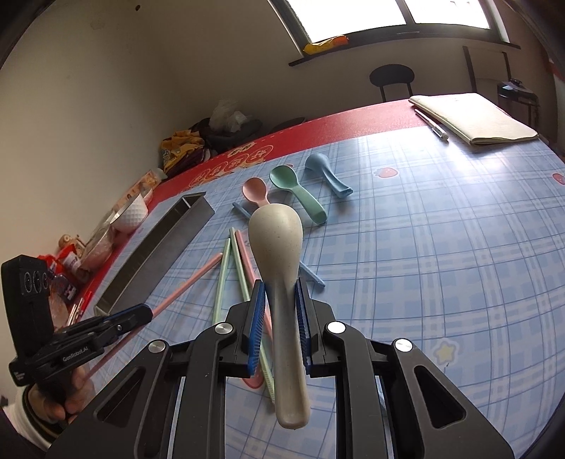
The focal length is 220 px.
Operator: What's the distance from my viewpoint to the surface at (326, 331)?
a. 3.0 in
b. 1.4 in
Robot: a
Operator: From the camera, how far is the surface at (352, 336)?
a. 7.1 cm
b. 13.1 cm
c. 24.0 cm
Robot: a
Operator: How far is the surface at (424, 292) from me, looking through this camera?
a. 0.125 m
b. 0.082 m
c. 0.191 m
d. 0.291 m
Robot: a
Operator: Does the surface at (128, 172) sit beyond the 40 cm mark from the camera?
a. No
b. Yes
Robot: b
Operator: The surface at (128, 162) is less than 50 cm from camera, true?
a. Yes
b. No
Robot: b
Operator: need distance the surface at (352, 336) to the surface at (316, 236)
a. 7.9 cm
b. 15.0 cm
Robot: b
